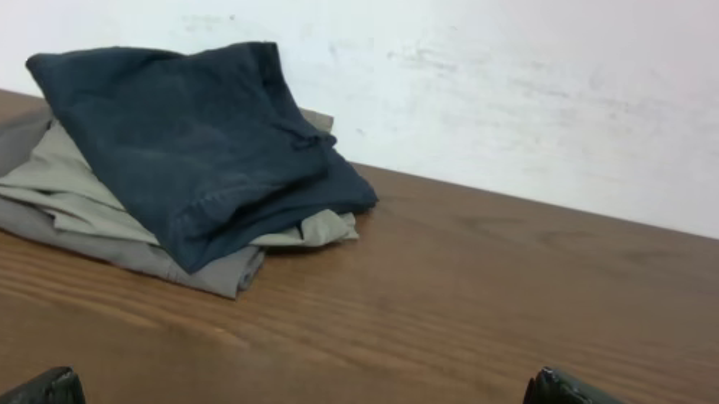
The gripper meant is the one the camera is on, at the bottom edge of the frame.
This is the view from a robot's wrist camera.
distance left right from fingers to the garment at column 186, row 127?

Should be 0.113 m left.

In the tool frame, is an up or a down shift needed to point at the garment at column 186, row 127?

Move down.

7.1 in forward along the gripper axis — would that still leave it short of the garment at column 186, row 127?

Yes.

